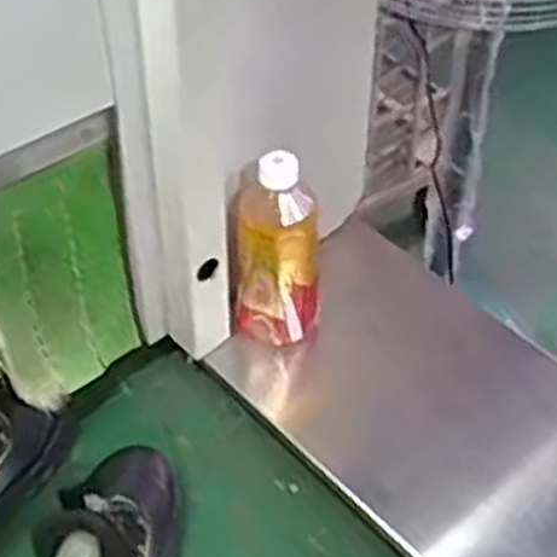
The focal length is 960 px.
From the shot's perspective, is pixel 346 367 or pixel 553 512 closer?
pixel 553 512

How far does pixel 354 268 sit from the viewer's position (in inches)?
36.16

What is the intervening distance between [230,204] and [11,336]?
198mm

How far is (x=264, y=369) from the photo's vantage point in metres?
0.853

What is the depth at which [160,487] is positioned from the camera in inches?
28.49

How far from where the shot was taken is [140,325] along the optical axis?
32.76 inches

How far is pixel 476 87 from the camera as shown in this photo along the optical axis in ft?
4.520

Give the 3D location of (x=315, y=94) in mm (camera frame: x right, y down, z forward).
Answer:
(30, -148, 768)

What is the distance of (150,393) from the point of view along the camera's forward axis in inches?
32.92

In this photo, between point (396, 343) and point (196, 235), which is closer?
point (196, 235)

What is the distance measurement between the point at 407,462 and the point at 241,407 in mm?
148

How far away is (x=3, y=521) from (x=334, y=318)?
0.330 metres

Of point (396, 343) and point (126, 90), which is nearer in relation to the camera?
point (126, 90)

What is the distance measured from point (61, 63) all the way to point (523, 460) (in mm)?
525

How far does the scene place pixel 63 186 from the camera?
0.701 m

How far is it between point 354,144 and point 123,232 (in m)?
0.211

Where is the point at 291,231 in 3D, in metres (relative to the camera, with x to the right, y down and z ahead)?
(0.010, -0.038, 0.773)

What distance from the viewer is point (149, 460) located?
29.01 inches

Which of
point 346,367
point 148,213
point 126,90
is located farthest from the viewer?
point 346,367

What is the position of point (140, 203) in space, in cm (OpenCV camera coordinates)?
(-10.8, -5.9, 74.8)

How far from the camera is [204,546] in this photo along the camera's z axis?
2.448 ft

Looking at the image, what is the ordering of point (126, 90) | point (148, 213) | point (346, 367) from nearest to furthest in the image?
point (126, 90) < point (148, 213) < point (346, 367)

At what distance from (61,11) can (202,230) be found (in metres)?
0.254
